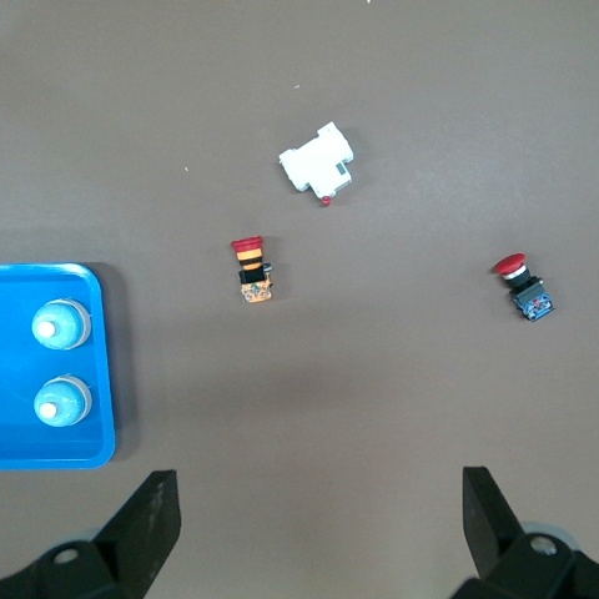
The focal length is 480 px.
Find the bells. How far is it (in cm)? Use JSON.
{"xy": [60, 326], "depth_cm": 57.9}
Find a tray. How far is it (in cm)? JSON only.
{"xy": [25, 457], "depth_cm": 62.3}
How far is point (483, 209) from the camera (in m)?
0.582
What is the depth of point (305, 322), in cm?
60.8
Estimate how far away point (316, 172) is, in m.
0.550
